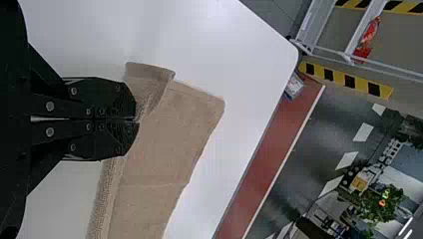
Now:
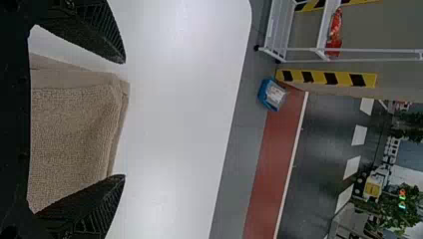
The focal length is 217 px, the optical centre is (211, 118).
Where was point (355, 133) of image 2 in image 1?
[360, 130]
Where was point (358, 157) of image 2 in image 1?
[356, 152]
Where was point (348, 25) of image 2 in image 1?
[383, 33]
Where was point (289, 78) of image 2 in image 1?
[311, 71]
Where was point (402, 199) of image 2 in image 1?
[384, 198]
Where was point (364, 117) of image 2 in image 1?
[374, 116]
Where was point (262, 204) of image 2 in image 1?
[257, 177]
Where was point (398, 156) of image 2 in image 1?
[395, 159]
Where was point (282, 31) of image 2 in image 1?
[317, 25]
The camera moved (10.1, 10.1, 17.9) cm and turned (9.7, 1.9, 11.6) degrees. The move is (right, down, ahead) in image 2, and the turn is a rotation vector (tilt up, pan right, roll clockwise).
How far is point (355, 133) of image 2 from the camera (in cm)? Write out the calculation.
In image 1: (360, 130)
Lens distortion: small
With the camera's turn undone = (360, 130) rotated by (-9.7, -1.9, -11.6) degrees = (354, 137)
Disparity in y = 137 - 133 = 4 px, too small to triangulate
Depth ≈ 577.6 cm
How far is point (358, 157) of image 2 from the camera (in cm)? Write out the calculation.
In image 1: (356, 152)
Lens distortion: small
With the camera's turn undone = (356, 152) rotated by (-9.7, -1.9, -11.6) degrees = (358, 160)
Disparity in y = 160 - 157 = 3 px, too small to triangulate
Depth ≈ 690.1 cm
